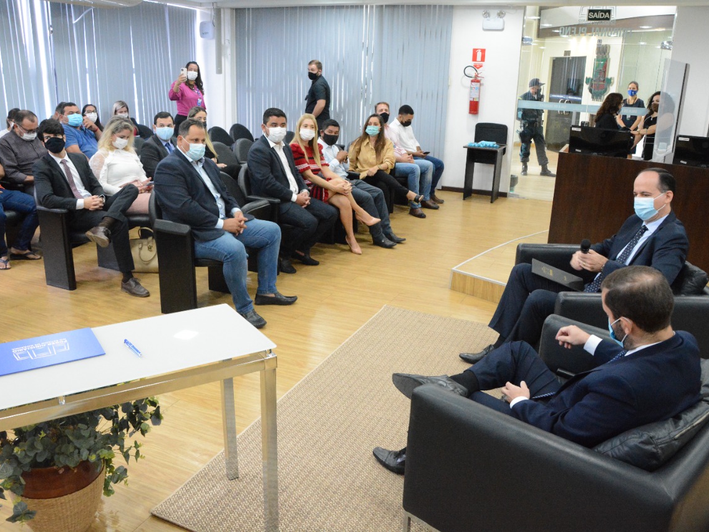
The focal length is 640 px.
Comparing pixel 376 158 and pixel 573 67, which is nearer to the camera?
pixel 376 158

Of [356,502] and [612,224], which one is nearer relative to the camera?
[356,502]

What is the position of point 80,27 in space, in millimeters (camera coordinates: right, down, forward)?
(-3401, -2967, 7896)

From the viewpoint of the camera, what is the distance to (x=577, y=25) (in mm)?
8302

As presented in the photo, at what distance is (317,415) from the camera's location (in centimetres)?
317

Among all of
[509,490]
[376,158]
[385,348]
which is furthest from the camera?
[376,158]

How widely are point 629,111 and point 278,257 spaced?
5.32 metres

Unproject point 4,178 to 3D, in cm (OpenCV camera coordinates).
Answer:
(-308, -77, 558)

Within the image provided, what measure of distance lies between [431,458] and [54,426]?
4.04ft

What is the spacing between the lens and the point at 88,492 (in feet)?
7.18

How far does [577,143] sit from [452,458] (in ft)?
14.4

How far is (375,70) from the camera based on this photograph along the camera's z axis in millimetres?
9043

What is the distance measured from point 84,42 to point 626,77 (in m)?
6.83

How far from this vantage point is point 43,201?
471 cm

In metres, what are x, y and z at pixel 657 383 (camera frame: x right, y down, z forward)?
(0.85, 0.33, 1.81)

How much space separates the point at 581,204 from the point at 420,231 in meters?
1.75

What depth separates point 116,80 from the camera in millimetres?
8500

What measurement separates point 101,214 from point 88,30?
423 cm

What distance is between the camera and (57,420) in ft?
6.86

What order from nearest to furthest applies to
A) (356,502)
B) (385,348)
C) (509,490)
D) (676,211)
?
(509,490), (356,502), (385,348), (676,211)

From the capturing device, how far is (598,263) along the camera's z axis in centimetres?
351

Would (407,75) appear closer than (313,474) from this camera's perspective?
No

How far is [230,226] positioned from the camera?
434 cm
